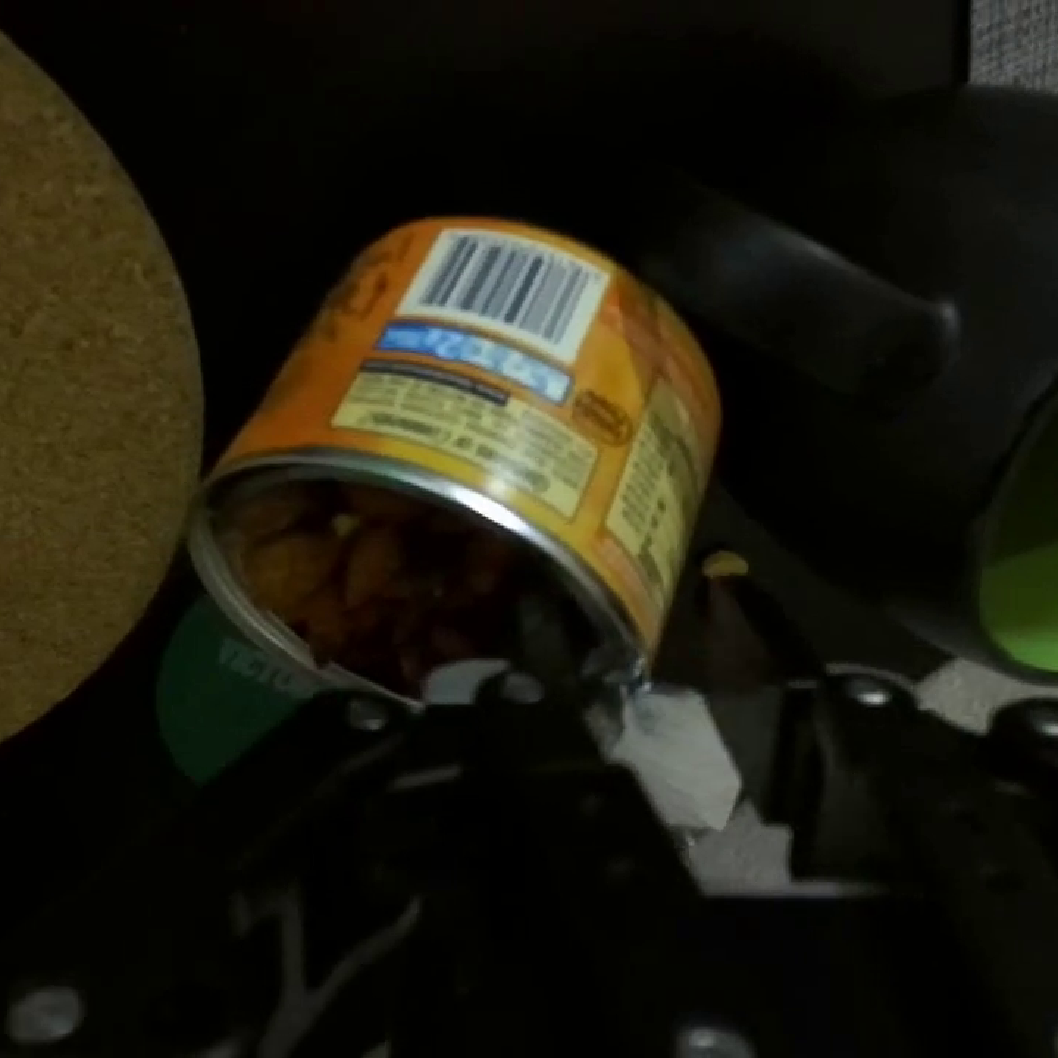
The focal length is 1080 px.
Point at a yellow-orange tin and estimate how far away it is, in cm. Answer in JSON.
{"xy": [492, 384], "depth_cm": 16.4}
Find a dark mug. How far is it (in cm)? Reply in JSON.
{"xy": [1035, 321], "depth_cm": 16.5}
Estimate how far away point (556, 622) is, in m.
0.149
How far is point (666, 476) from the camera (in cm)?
17.7
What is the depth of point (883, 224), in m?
0.190
